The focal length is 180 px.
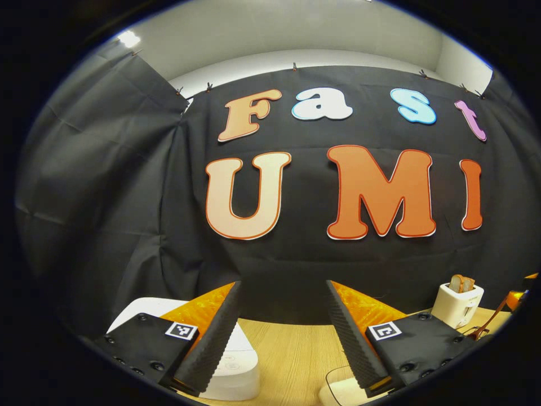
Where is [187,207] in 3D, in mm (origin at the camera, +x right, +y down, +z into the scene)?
(-377, 24, 761)

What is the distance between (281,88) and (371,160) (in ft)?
1.933

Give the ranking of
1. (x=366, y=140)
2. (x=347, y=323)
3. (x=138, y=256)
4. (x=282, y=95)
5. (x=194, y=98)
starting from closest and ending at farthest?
(x=347, y=323) < (x=366, y=140) < (x=138, y=256) < (x=282, y=95) < (x=194, y=98)

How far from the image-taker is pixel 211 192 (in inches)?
26.75

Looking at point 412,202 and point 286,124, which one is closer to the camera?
point 412,202

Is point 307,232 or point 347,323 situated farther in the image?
point 307,232

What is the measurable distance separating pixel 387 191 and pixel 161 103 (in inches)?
49.04

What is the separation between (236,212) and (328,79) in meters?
0.783

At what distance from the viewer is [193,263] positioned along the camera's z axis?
0.712 m

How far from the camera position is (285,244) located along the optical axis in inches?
21.33

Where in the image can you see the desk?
(294, 355)

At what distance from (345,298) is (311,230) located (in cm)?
41.4

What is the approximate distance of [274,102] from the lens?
0.687m

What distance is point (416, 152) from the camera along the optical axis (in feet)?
1.375

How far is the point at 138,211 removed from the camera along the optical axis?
637mm

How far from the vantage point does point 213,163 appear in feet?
2.309

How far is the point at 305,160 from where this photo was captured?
1.809ft

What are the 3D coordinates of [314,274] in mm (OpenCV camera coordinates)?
(136, 254, 512)
